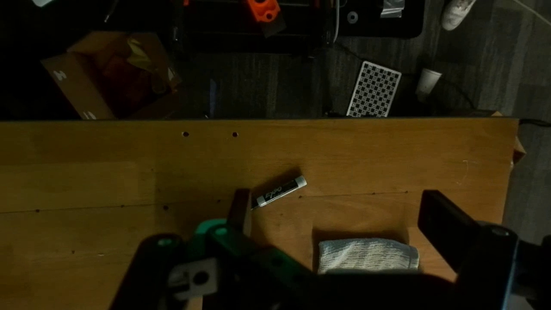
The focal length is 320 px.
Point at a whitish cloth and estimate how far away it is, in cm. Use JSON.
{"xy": [376, 254], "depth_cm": 61.3}
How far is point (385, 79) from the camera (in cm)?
148.4
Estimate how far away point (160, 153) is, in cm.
52.0
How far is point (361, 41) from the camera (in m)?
1.43
